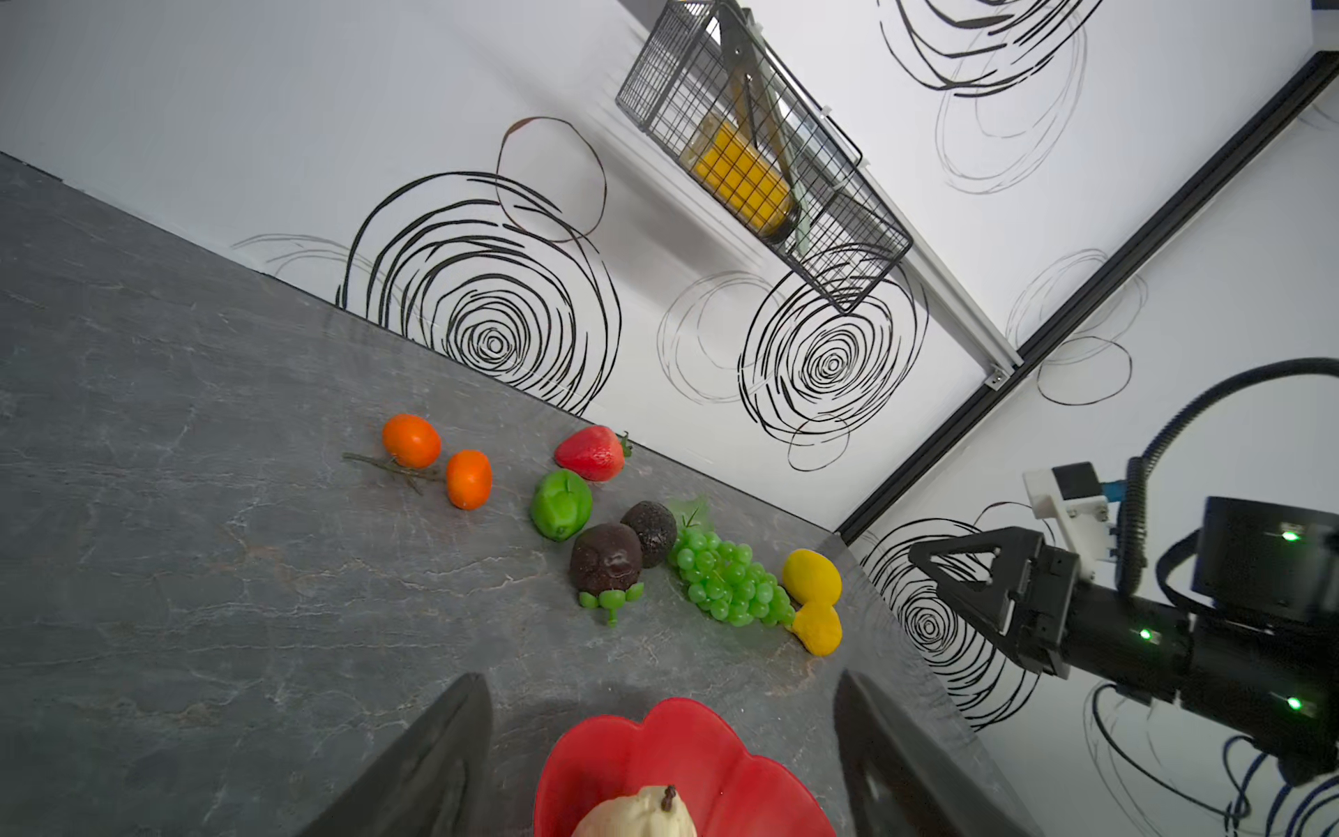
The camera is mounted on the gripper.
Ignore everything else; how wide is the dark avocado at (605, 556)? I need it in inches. 2.2
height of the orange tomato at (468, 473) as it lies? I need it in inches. 1.5
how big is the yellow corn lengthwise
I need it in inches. 3.9
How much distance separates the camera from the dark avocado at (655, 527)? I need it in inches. 17.2
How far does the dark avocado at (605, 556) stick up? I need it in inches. 2.3
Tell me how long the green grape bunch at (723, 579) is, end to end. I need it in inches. 4.7
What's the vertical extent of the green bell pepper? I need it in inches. 1.8
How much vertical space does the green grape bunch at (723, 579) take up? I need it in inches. 2.4
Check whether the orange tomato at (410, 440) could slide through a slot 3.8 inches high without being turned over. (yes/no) yes
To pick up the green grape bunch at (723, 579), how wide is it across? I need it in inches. 2.9
